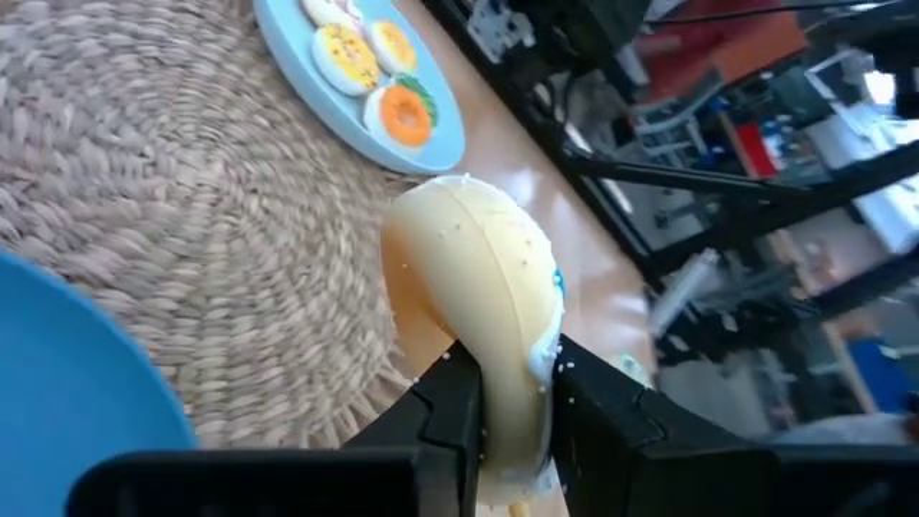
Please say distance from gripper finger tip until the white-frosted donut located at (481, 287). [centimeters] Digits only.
2.8
